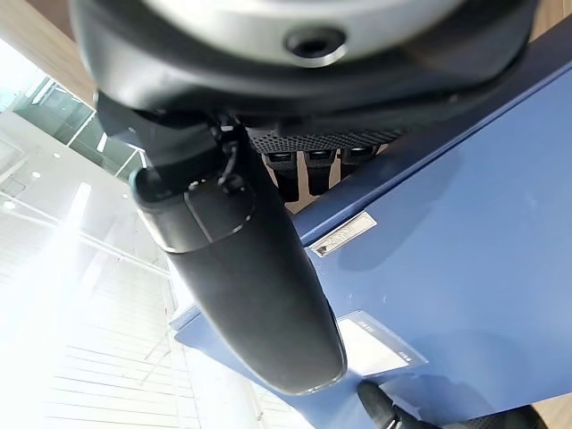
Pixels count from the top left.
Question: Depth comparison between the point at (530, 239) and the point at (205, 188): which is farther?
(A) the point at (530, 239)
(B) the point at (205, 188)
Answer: A

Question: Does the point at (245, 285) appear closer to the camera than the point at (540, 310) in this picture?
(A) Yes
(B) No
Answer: A

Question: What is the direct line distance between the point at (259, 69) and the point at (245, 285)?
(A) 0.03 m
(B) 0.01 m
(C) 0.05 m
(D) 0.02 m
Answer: C

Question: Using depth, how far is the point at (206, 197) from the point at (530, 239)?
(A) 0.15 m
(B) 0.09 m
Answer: A

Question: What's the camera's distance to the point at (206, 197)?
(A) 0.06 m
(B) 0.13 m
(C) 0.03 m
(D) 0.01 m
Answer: A

